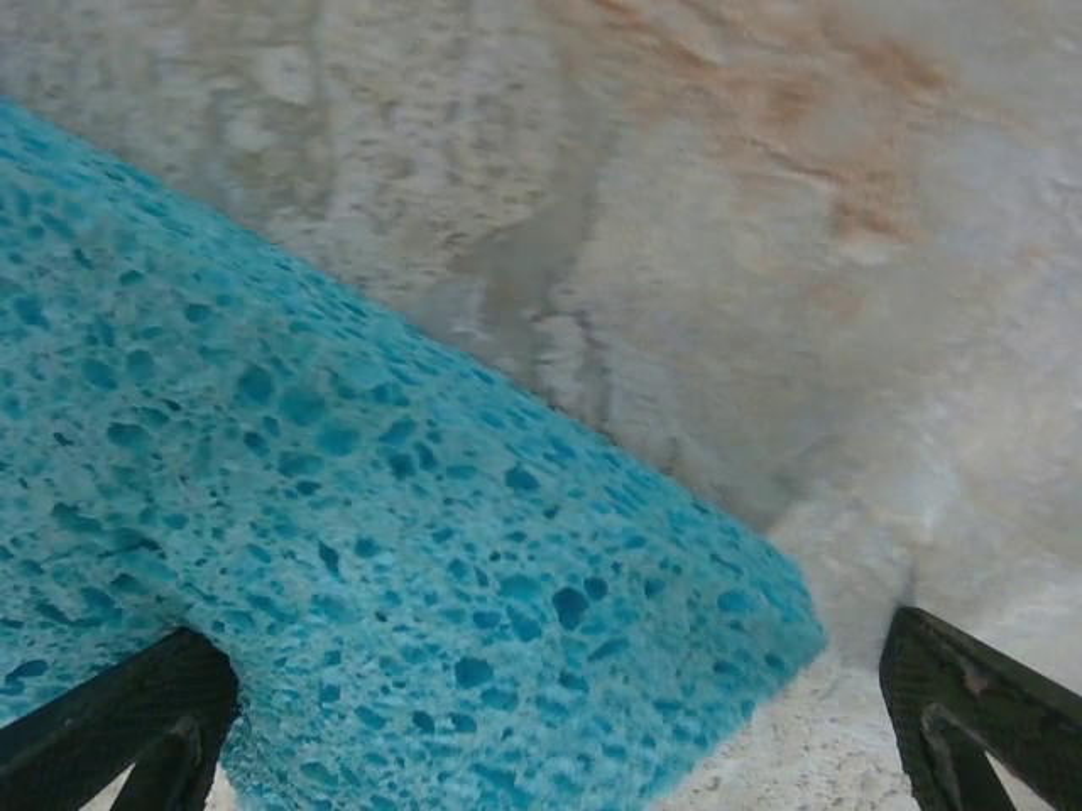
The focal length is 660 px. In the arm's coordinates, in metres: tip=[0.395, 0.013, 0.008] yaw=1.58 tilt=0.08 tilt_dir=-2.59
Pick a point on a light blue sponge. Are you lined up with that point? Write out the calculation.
Light blue sponge: pixel (338, 541)
Spot straight below the gripper: (561, 648)
Offset right in the picture ≈ -0.025 m
Offset up in the picture ≈ 0.025 m
Picture right, in the arm's axes = (cos(yaw), sin(yaw)) = (cos(1.58), sin(1.58)) = (-0.009, 1.000)
Picture up, in the arm's axes = (-sin(yaw), cos(yaw)) = (-1.000, -0.009)
Move = offset right × picture right + offset up × picture up = -0.025 × (-0.009, 1.000) + 0.025 × (-1.000, -0.009) = (-0.025, -0.025) m
New position = tip + move = (0.395, 0.013) + (-0.025, -0.025) = (0.370, -0.012) m
Length of the move = √((-0.025)² + (-0.025)²) = 0.035 m
Lined up (within 0.02 m)? 0.035 ≥ 0.02, so no
